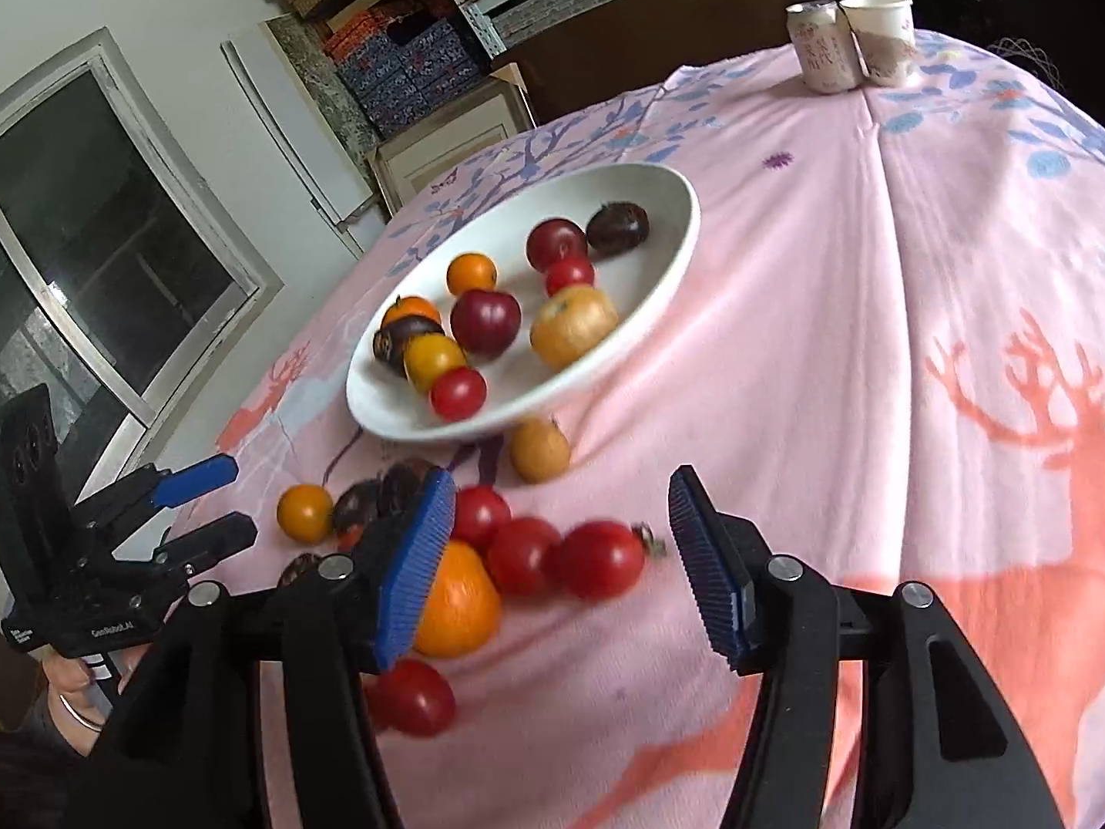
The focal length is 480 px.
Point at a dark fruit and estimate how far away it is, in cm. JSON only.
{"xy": [618, 228], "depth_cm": 28.1}
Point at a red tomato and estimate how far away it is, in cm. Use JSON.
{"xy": [523, 545], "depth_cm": 15.9}
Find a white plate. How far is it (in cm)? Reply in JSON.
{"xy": [377, 402], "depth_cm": 28.4}
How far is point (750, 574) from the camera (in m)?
0.074
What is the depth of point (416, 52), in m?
1.287
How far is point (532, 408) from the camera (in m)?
0.195
